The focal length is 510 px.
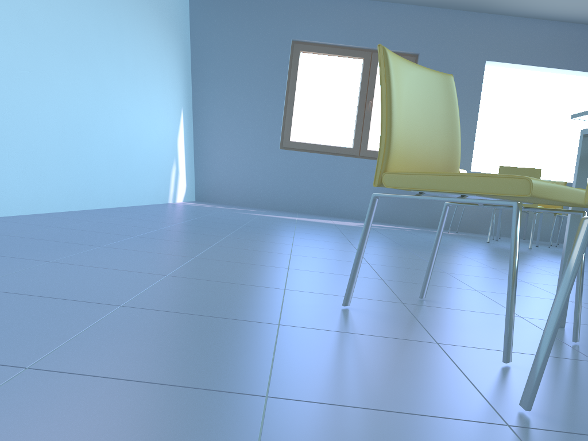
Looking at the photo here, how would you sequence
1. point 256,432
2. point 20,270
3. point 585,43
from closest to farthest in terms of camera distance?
1. point 256,432
2. point 20,270
3. point 585,43

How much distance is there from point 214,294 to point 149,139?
10.5ft

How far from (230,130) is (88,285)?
4.78 m

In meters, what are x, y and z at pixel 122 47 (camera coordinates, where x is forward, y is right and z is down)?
(3.62, -1.22, -1.23)

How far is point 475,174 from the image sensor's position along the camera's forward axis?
3.57 feet

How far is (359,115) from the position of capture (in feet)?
19.5

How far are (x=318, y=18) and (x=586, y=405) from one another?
5613 millimetres

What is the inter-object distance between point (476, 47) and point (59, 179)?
480cm

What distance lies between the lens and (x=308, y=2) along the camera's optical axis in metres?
5.80

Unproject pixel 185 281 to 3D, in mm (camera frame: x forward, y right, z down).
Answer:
(1473, -313, 175)

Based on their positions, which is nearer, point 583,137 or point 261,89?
point 583,137

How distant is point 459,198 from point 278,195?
4877 mm

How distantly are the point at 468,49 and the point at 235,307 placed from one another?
549cm

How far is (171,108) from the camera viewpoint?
4946 mm

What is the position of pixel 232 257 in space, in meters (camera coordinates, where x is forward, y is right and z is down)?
(2.02, -0.24, 0.15)

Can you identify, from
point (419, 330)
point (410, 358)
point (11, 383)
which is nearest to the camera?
point (11, 383)

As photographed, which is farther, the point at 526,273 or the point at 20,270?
the point at 526,273

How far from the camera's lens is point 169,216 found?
3550 mm

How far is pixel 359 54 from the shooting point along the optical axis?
19.3ft

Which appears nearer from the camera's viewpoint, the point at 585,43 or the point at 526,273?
the point at 526,273

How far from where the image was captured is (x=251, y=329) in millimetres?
1069

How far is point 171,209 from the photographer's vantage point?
13.6ft

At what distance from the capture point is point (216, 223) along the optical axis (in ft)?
11.1
